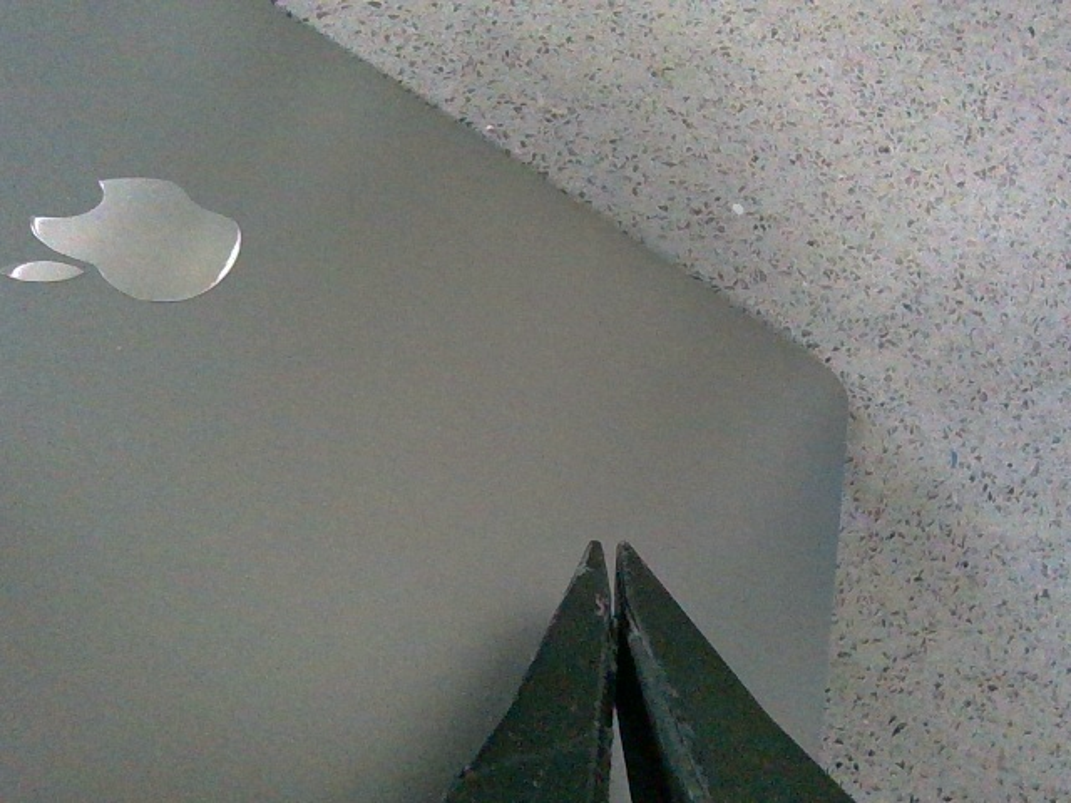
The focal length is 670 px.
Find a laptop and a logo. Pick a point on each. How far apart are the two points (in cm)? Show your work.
Laptop: pixel (310, 480), depth ≈ 15.9 cm
Logo: pixel (158, 246), depth ≈ 17.4 cm
Gap in the image plane ≈ 7.5 cm
Depth gap = 17.4 - 15.9 = 1.5 cm
Straight-line distance = √(gap in the image plane² + depth gap²) = √(7.5² + 1.5²) = 7.6 cm
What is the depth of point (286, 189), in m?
0.184
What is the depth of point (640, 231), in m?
0.208
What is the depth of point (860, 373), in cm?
20.9
